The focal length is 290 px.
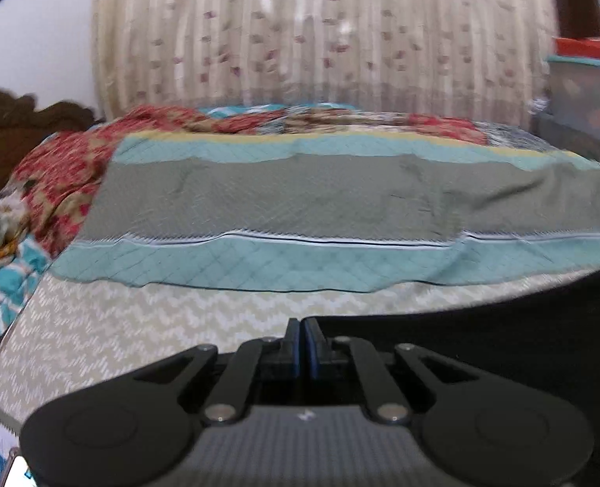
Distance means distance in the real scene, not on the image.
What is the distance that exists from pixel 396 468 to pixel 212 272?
15.30 inches

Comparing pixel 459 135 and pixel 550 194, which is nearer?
pixel 550 194

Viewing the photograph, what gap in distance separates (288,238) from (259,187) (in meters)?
0.136

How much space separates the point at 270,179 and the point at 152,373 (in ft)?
1.582

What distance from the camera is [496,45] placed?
811 mm

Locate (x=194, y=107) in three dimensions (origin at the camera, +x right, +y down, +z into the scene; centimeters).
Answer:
(-44.8, -58.2, 108.7)

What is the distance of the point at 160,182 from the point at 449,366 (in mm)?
609

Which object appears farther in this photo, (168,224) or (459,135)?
(459,135)

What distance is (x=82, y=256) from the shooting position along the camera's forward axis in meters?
0.444

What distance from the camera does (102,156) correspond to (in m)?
0.591

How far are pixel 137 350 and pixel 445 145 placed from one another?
0.684 m

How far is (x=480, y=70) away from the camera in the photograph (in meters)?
0.901

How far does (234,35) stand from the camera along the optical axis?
923mm

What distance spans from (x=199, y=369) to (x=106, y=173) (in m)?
0.695

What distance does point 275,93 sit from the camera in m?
1.053

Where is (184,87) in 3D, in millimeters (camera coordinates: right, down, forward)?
(-492, -667, 1043)

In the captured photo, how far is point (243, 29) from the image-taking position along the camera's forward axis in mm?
910

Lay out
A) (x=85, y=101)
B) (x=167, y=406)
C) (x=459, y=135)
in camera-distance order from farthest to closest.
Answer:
(x=85, y=101), (x=459, y=135), (x=167, y=406)

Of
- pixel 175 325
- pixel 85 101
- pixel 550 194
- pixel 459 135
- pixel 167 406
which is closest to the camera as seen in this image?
pixel 167 406

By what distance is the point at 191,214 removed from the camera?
483 millimetres

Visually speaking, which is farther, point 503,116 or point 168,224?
point 503,116

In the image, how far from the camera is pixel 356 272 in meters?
0.392

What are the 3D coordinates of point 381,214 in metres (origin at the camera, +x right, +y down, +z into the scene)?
(0.130, -0.047, 0.453)
